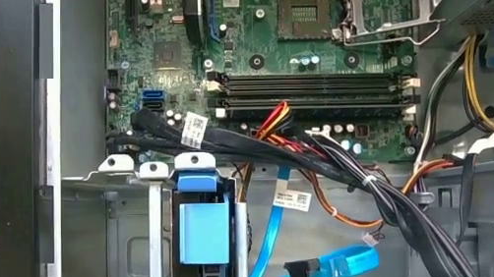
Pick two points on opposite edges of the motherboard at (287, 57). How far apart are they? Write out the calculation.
True size ≈ 24.3 cm
Opposite edges: (108, 57), (414, 57)
Apparent size = 414 - 108 = 306 px
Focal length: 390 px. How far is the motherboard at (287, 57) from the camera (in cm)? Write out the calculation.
Distance from the camera = focal length × true size / apparent size = 390 × 24.3 / 306 = 31.0 cm
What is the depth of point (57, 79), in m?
0.162
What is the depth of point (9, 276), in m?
0.153
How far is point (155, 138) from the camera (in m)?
0.257
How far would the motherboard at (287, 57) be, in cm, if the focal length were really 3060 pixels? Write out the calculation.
Distance from the camera = focal length × true size / apparent size = 3060 × 24.3 / 306 = 243.0 cm
